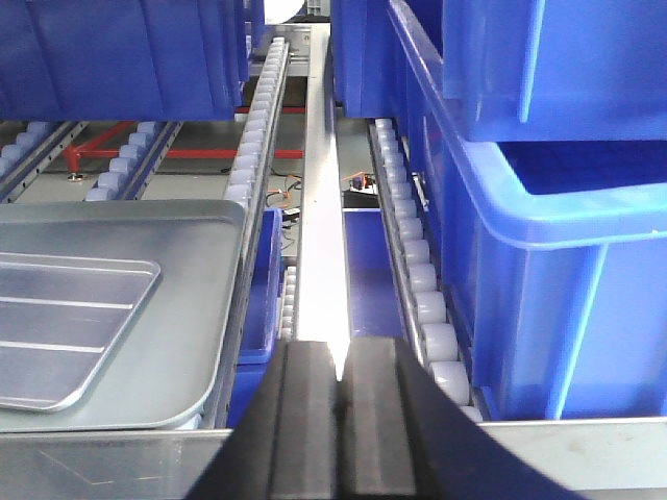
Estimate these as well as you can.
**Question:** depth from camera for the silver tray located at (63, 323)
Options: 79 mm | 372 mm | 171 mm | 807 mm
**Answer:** 372 mm

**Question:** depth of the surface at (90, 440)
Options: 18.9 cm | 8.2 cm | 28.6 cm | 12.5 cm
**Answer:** 28.6 cm

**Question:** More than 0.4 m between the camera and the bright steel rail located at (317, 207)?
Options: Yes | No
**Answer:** Yes

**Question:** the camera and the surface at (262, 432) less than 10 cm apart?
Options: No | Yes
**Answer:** Yes

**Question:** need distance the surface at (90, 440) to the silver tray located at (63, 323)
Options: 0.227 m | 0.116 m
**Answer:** 0.116 m

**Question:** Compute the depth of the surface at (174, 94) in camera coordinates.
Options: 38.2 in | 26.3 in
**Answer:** 26.3 in

